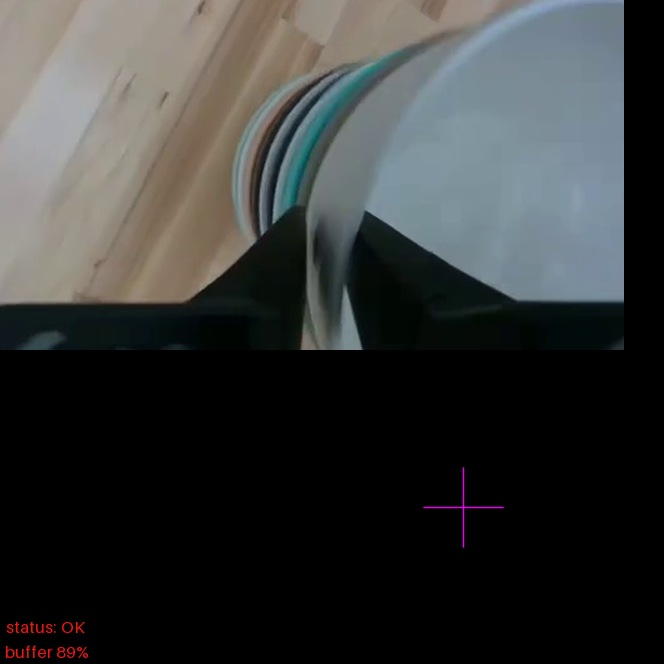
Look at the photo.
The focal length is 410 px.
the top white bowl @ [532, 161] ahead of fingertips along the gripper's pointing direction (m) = 0.05
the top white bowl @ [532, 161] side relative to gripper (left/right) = right
